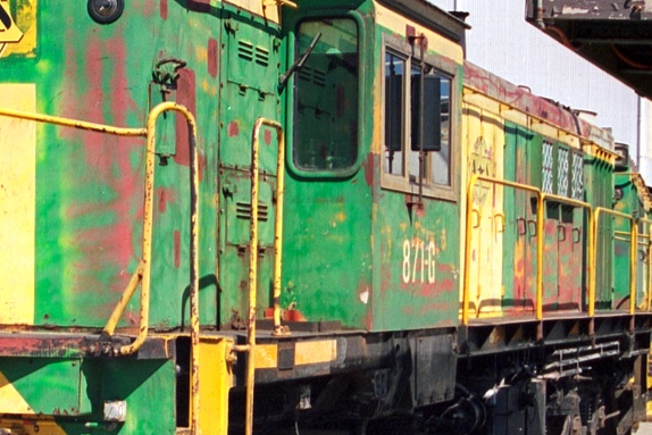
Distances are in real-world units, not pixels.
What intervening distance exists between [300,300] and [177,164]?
1.28 metres

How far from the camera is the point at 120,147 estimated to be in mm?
6210

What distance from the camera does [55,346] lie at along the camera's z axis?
5417 mm

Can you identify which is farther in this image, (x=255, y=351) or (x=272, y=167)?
(x=272, y=167)

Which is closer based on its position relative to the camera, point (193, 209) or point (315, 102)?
point (193, 209)

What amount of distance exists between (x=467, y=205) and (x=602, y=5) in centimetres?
299

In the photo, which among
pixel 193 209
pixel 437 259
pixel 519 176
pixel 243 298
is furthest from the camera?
pixel 519 176

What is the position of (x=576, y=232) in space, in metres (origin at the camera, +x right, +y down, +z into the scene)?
(2.39, 0.14, 13.36)

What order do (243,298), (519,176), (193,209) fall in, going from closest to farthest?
(193,209)
(243,298)
(519,176)

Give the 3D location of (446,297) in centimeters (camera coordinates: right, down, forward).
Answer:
(78, 51, 890)

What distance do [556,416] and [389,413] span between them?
511 centimetres

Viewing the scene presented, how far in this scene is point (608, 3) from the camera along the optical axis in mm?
6449

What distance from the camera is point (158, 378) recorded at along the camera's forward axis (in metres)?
5.64

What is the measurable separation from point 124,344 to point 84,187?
0.99m

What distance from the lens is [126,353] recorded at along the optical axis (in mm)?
5425

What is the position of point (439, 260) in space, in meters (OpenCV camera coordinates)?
(0.71, 0.27, 8.69)

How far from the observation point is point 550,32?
22.0ft

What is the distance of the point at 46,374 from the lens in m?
5.53

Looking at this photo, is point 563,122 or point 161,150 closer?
point 161,150

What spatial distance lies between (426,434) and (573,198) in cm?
517

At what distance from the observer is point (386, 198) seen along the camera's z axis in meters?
7.54

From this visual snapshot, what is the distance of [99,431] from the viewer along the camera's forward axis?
5595 millimetres

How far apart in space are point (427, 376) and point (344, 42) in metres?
2.16
